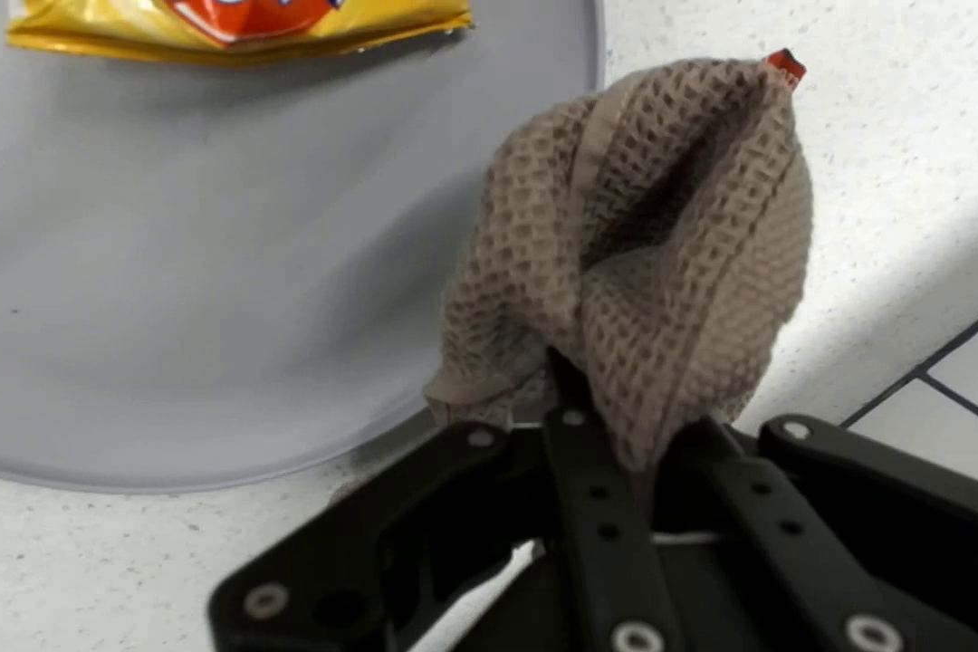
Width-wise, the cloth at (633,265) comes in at 0.06 meters.
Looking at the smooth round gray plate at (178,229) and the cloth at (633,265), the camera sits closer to the cloth.
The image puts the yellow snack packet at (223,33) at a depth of 0.15 meters.
